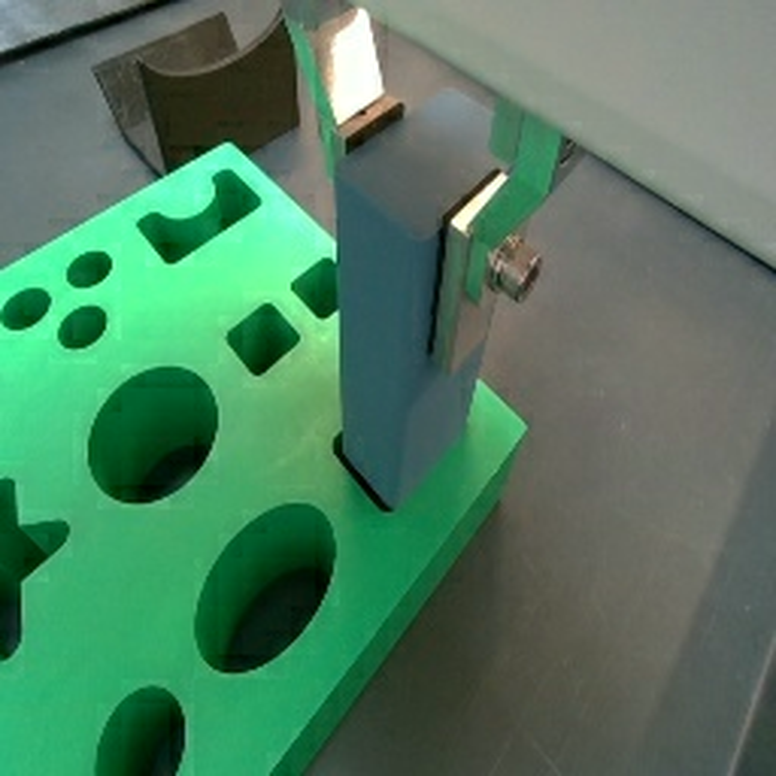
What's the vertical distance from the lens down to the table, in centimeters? ~22.3 centimetres.
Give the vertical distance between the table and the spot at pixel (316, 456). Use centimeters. ~5.1 centimetres.
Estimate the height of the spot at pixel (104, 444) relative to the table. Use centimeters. ~4.0 centimetres.
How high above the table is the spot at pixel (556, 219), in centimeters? ~0.0 centimetres.
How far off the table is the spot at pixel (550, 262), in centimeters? ~0.0 centimetres.
